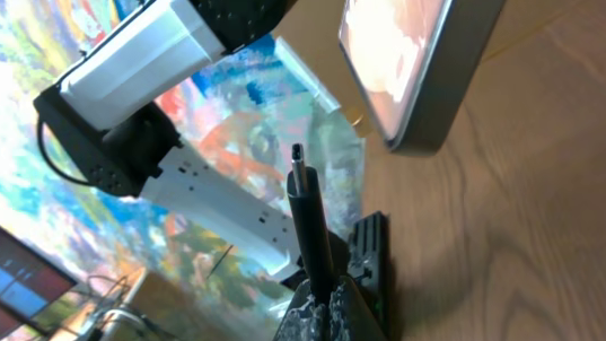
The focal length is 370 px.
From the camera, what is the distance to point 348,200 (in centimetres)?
114.7

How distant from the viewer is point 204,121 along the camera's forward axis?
3.543 feet

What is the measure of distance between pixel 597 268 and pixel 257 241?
0.36m

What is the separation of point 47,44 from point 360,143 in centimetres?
90.6

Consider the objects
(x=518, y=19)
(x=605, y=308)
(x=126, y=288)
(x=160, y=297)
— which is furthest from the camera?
(x=160, y=297)

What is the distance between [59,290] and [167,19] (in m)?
1.44

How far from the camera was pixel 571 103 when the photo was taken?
0.55m

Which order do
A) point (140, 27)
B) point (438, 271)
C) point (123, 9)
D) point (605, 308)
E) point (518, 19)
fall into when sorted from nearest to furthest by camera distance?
point (140, 27) → point (605, 308) → point (438, 271) → point (518, 19) → point (123, 9)

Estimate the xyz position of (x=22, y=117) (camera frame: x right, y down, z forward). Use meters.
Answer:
(-0.905, -0.169, 1.205)

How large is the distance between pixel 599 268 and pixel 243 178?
95.9cm

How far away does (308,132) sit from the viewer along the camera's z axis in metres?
1.04

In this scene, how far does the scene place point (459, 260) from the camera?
488 mm

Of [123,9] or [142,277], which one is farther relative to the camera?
[142,277]

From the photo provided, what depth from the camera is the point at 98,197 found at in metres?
1.37

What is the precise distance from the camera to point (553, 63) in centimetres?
64.3

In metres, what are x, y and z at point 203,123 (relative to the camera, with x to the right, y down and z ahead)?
(-0.290, -0.137, 1.086)

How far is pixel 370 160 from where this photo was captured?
0.87m

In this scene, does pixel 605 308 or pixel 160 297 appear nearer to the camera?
pixel 605 308

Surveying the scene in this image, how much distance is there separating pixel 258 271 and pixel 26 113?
0.96m

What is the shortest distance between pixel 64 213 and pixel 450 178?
1.47 metres

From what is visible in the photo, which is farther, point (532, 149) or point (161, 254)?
point (161, 254)

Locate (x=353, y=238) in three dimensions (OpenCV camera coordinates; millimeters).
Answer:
(91, 122, 652)

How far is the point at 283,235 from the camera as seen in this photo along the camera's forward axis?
0.43m
